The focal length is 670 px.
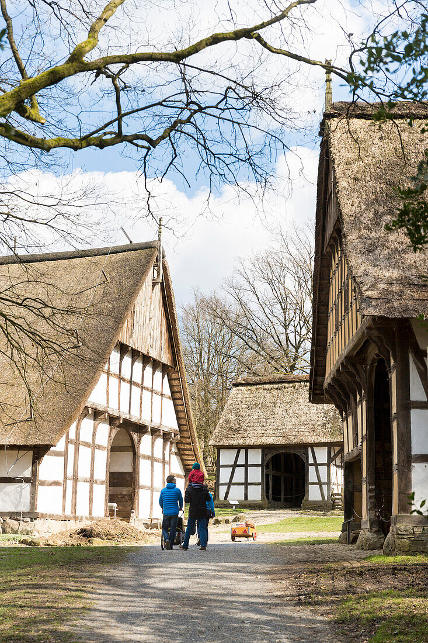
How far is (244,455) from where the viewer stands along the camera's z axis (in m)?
31.0

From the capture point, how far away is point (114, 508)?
20.6m

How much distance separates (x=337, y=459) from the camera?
98.5 feet

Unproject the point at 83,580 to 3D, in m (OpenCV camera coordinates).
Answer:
(-1.59, 3.16, 8.20)

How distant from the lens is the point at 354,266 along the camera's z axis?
10711 mm

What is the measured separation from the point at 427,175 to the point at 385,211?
703 centimetres

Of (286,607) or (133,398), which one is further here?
(133,398)

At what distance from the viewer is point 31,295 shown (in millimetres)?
22078

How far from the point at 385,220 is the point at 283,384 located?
72.5 ft

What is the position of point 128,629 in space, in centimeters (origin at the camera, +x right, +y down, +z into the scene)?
(-73, 263, 573)

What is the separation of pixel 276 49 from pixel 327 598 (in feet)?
19.0

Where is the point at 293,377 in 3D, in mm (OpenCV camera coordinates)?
(3875, 2701, 32594)

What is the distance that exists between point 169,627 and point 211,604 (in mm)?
1080

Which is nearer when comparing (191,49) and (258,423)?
(191,49)

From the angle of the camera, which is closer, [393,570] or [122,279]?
[393,570]

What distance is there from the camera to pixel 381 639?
17.3ft

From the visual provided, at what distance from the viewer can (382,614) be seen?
604 cm

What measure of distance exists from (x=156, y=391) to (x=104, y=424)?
3588 millimetres

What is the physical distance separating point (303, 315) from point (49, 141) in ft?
97.3

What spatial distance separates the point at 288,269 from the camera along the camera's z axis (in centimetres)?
3722

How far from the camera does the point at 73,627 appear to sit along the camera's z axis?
5.73 m

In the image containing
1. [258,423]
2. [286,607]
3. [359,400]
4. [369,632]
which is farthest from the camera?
[258,423]

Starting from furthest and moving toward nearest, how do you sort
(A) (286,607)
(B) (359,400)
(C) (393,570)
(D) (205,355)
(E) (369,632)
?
(D) (205,355)
(B) (359,400)
(C) (393,570)
(A) (286,607)
(E) (369,632)
